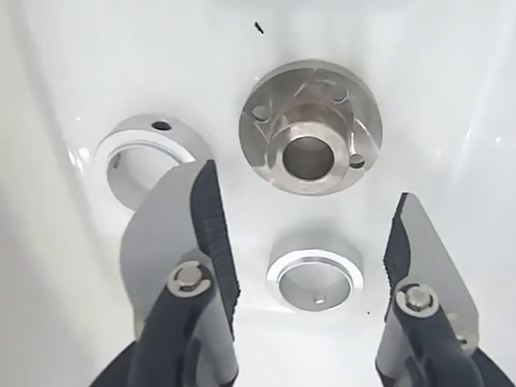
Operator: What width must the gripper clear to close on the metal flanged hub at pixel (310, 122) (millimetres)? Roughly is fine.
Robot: 54mm
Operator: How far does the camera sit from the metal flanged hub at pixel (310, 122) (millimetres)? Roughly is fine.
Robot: 132mm
